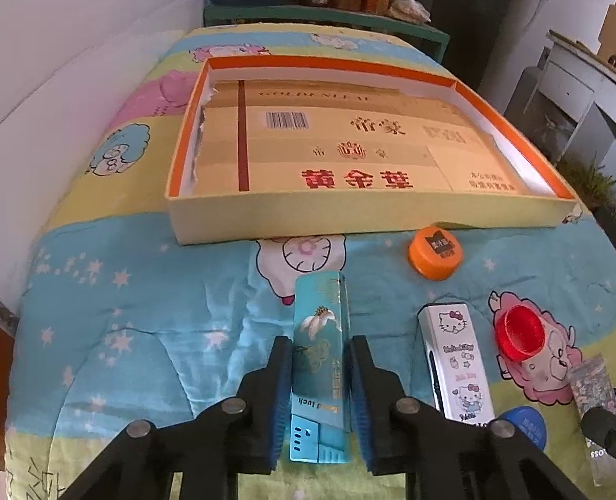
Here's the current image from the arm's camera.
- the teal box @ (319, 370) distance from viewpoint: 11 centimeters.
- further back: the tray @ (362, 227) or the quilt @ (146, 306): The tray.
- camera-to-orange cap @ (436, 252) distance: 16 centimeters.
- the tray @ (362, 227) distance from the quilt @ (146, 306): 12 centimeters.
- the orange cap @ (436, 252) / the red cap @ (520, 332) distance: 7 centimeters.
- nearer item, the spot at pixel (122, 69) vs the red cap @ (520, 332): The red cap @ (520, 332).
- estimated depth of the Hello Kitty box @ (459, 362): 12 centimeters.
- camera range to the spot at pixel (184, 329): 13 centimeters.
